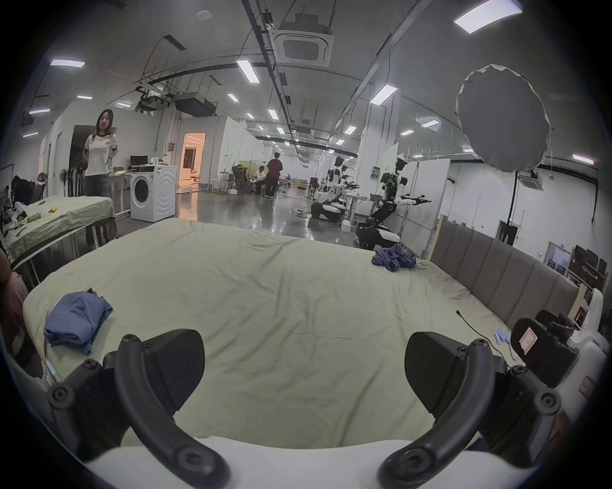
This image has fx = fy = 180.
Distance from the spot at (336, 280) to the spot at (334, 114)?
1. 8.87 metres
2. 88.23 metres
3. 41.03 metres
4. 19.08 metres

1.

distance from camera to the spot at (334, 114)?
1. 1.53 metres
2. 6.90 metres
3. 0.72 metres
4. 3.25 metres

2.

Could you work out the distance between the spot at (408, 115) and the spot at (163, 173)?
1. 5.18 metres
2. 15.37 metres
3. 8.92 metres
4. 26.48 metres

3.

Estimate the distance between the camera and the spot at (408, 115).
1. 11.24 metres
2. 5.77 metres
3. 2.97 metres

2.

